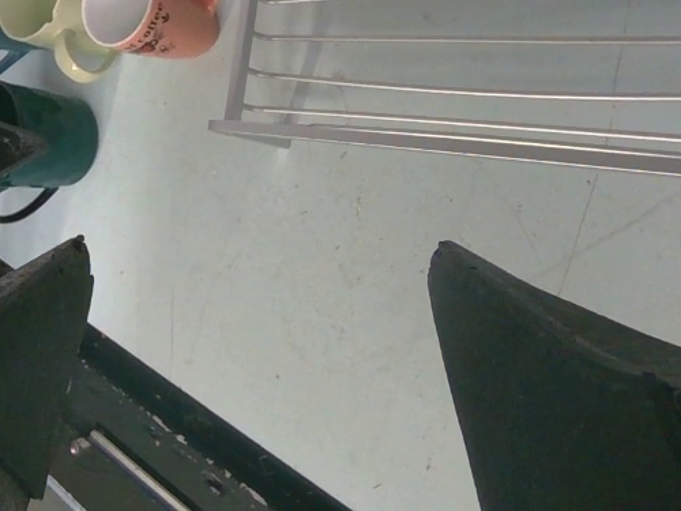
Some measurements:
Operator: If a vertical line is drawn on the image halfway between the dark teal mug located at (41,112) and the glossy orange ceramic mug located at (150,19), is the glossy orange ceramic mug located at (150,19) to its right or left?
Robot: Right
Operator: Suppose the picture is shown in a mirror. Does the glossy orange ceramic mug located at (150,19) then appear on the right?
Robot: Yes
